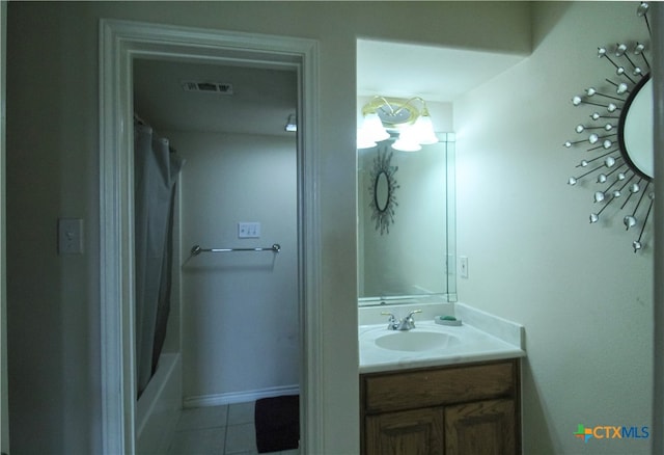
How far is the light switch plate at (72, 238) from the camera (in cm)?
108.1
